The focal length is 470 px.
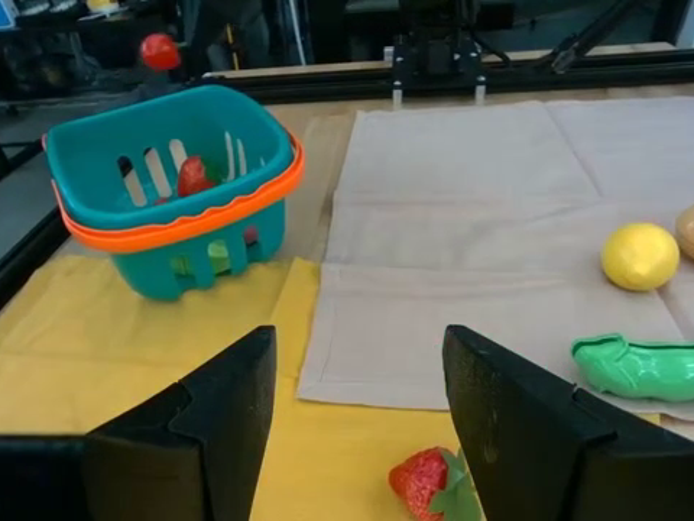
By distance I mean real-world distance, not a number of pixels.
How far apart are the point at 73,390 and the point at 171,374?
6.3cm

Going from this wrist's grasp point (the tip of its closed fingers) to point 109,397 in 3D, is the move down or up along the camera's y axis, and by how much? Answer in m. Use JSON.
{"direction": "down", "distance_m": 0.065}

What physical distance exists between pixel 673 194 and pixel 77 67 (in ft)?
12.153

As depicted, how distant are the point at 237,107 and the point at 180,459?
1.274 feet

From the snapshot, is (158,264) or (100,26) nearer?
(158,264)

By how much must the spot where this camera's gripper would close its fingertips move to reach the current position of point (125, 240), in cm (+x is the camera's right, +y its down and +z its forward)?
(-13.7, -3.2, 16.2)

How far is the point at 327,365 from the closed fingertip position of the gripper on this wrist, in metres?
0.185

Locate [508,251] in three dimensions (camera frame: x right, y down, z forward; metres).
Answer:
(0.123, -0.007, 0.366)

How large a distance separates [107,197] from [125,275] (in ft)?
0.549

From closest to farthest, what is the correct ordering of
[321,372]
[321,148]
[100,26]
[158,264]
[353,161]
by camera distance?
[321,372], [158,264], [353,161], [321,148], [100,26]

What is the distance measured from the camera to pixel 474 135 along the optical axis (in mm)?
532

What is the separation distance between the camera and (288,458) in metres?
0.243

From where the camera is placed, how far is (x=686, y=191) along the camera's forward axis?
414mm

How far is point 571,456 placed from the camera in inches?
2.37

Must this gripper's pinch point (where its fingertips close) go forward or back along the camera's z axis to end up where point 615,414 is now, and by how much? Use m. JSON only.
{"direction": "back", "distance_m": 0.043}

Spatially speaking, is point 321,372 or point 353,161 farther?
point 353,161

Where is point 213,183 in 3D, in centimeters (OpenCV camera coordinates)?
(-12.8, -7.4, 44.1)

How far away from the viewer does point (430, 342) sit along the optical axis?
0.299 m

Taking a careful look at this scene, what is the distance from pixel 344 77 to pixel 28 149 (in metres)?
2.803

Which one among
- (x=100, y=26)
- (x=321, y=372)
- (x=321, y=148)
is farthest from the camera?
(x=100, y=26)

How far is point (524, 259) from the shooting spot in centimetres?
35.7

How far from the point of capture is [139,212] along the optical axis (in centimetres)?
27.7

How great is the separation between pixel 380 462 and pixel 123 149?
0.375 meters

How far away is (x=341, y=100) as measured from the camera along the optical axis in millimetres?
654

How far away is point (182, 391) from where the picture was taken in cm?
7.0

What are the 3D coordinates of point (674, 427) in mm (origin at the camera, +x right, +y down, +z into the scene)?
(168, 86, 247)
